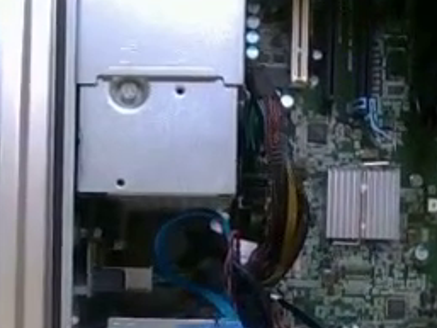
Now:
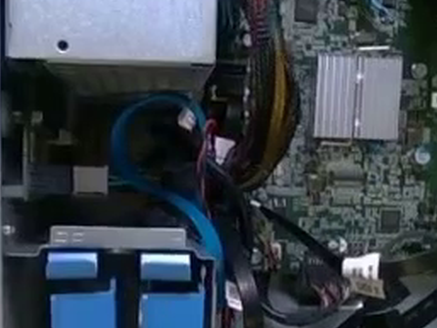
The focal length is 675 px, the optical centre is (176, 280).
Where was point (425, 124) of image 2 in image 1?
[424, 226]
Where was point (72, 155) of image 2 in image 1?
[122, 256]
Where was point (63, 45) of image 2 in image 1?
[121, 182]
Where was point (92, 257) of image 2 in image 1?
out of view
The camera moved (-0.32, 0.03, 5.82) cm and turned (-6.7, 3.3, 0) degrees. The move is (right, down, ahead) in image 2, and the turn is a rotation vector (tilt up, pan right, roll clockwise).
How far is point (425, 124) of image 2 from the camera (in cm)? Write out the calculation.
In image 1: (424, 226)
Lens distortion: small
With the camera's turn undone = (424, 226) rotated by (6.7, -3.3, 0) degrees = (384, 147)
Disparity in x = 384 - 425 = -41 px
Pixels from centre = 384 - 176 = 208 px
Depth = (focal length * move right - pixels from centre * move ahead) / disparity = (675 * (-0.32) - 208 * 5.82) / (-41) = (-216 - 1210.56) / (-41) = -1426.56 / (-41) = 34.8 cm
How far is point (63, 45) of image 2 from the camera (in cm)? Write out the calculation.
In image 1: (121, 182)
Lens distortion: small
With the camera's turn undone = (121, 182) rotated by (6.7, -3.3, 0) degrees = (80, 99)
Disparity in y = 99 - 45 = 54 px
Pixels from centre = 99 - 280 = -181 px
Depth = (focal length * move down - pixels from centre * move ahead) / disparity = (675 * 0.03 - (-181) * 5.82) / 54 = (20.25 - (-1053.42)) / 54 = 1073.67 / 54 = 19.9 cm
